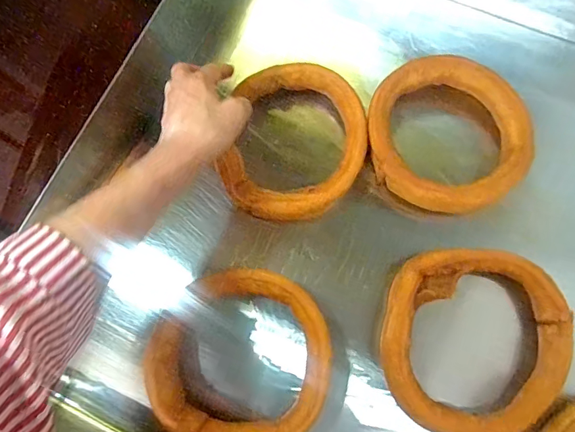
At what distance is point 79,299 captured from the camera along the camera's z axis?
0.931 feet

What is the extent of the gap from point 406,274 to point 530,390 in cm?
15.1

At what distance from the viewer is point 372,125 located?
0.468m

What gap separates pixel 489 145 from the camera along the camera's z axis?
517 millimetres

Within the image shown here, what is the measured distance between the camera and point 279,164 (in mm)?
523

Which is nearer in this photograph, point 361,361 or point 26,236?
point 26,236

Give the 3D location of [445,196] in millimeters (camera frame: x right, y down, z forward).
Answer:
(168, -21, 465)

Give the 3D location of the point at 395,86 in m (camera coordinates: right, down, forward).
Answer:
(0.117, -0.140, 0.476)

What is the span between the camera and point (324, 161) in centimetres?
52.6

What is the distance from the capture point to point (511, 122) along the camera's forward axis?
469 mm

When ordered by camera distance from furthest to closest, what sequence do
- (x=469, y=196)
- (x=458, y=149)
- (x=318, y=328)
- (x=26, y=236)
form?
(x=458, y=149)
(x=469, y=196)
(x=318, y=328)
(x=26, y=236)

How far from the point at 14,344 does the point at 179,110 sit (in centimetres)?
21.8

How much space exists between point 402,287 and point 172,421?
25.0 centimetres

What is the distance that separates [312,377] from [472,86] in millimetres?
350

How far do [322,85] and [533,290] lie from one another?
0.991ft

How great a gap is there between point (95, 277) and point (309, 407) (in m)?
0.226

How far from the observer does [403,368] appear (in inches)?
16.06

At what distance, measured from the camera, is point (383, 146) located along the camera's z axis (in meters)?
0.466

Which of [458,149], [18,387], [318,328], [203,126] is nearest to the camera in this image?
[18,387]

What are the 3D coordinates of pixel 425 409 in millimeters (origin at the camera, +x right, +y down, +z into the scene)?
(125, 175, 399)

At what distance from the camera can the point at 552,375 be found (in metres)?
0.404

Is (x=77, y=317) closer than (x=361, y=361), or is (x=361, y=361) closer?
(x=77, y=317)

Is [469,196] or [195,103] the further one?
[469,196]
